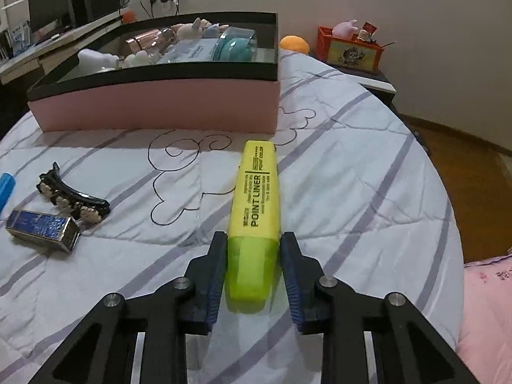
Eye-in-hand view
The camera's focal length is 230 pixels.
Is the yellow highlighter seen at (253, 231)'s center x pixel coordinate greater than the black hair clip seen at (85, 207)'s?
yes
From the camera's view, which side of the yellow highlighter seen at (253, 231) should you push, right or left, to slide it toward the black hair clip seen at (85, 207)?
right
